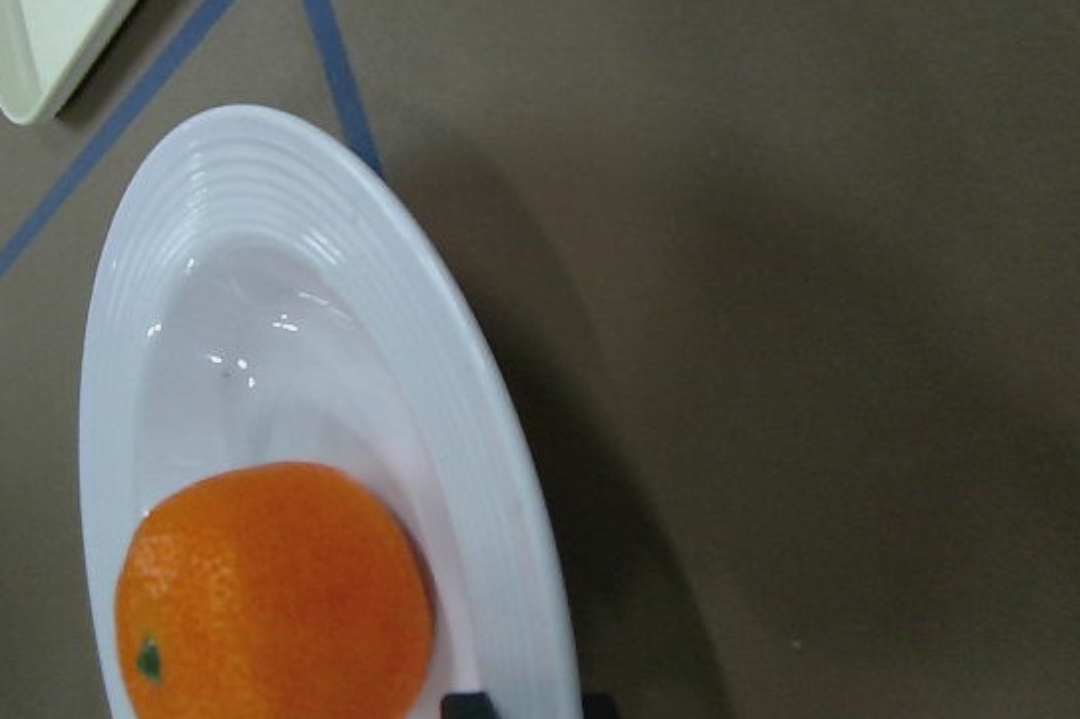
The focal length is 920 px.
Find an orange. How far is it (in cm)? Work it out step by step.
Position in the image: (275, 608)
Edge pixels: (116, 595), (429, 595)
Size in pixels = 429 − 116 = 313 px
True size ≈ 6.6 cm
Depth = focal length × true size / size in pixels = 920 × 6.6 / 313 = 19.4 cm
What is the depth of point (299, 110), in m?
0.253
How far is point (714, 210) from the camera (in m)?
0.165
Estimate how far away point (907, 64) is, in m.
0.141
